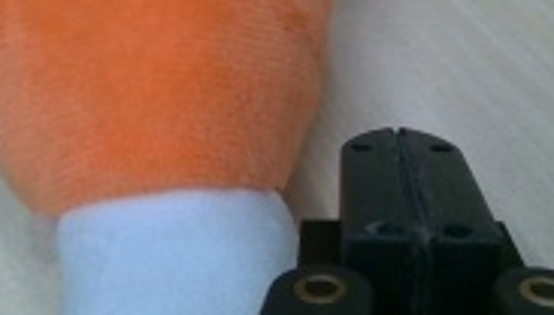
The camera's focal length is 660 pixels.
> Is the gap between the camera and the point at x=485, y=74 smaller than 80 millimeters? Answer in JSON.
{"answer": false}
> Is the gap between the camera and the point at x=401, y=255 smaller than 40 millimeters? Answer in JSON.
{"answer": false}
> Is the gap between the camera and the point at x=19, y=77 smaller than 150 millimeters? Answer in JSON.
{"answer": true}
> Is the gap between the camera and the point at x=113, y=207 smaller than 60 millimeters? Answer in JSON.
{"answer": false}
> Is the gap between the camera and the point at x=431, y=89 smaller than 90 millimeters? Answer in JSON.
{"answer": false}
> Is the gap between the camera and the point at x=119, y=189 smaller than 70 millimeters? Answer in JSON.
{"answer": false}
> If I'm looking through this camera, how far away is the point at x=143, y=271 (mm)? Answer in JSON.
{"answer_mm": 99}
